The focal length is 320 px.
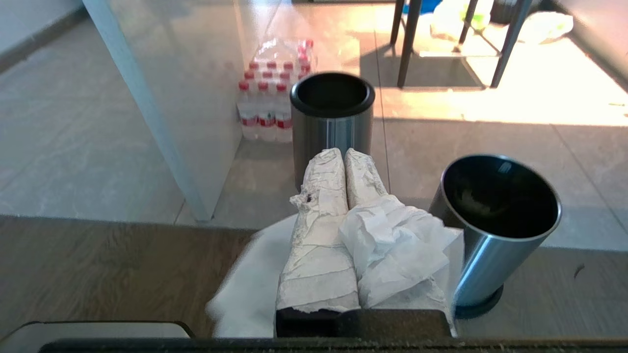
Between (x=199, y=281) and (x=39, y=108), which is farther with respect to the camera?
(x=39, y=108)

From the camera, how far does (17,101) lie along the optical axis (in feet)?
4.593

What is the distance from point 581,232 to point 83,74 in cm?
212.0

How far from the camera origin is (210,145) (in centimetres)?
90.5

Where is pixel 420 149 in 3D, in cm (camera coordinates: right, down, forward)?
(37.1, -10.3, 111.2)

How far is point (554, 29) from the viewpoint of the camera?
1628mm

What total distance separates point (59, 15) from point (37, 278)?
184.0 centimetres

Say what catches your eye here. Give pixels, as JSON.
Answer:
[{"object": "trash bag", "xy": [393, 240]}]

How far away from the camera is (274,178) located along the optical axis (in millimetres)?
1034

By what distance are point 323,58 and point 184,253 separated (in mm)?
1181

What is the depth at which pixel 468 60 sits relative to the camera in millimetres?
1559

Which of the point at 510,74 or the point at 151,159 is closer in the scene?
the point at 151,159

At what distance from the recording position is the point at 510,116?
1234 mm

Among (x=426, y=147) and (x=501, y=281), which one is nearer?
(x=501, y=281)

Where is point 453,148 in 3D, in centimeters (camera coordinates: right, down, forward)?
(48.6, -10.8, 111.3)

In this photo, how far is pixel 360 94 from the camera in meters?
0.828

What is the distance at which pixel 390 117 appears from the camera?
124.5 cm

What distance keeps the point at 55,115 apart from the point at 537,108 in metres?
1.992
